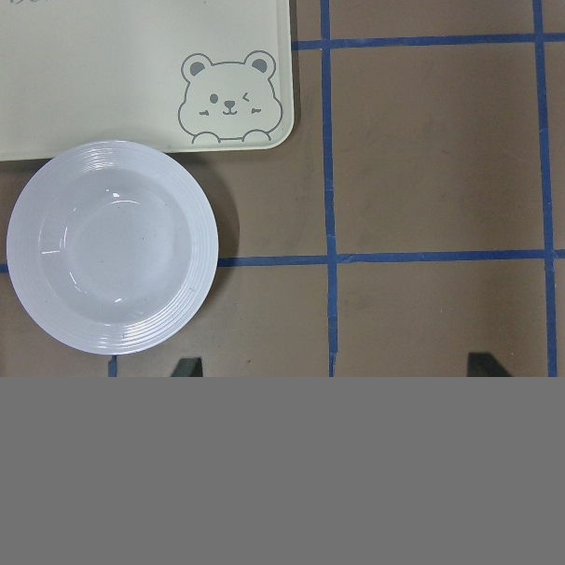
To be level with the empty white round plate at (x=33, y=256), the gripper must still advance 0.295 m.
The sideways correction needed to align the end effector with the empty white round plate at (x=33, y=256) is 0.296 m to the left.
